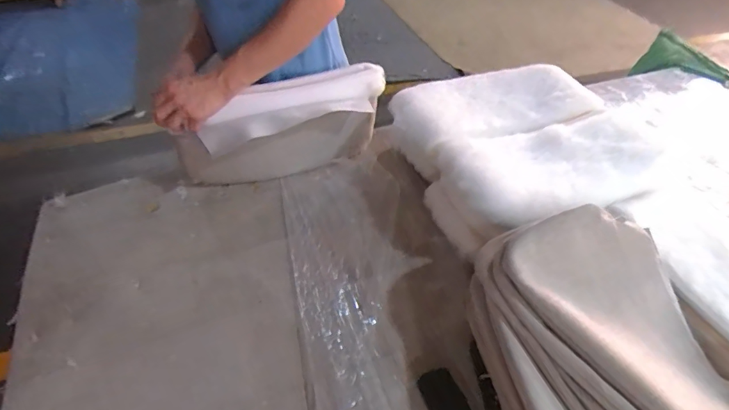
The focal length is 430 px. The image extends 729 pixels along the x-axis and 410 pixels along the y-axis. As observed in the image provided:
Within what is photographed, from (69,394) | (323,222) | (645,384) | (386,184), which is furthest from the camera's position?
(386,184)

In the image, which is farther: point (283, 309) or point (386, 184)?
point (386, 184)

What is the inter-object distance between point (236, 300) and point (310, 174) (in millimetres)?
361

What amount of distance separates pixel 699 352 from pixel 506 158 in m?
0.416

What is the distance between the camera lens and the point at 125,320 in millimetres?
697

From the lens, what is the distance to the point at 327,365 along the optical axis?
26.04 inches

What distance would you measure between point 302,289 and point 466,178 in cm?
34.7

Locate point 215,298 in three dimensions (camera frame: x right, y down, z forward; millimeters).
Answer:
(-256, 161, 737)

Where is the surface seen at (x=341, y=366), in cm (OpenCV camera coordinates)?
(-3.6, 25.0, 66.2)

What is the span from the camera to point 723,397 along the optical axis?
0.575 meters

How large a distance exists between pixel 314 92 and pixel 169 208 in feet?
1.277

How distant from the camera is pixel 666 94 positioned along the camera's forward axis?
140.5 cm

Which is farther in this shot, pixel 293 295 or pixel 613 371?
pixel 293 295

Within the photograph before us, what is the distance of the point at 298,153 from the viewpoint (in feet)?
3.132

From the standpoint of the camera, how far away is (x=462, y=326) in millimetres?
716

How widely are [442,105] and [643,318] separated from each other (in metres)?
0.525

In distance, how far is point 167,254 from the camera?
0.796 m

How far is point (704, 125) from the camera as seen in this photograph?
1.252 m

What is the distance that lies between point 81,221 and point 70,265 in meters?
0.126

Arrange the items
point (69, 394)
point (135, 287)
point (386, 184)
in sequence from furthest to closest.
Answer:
point (386, 184), point (135, 287), point (69, 394)

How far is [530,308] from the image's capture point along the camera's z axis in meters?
0.581

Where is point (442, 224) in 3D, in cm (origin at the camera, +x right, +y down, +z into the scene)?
(14.9, 3.8, 81.9)

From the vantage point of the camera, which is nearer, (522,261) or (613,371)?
(613,371)
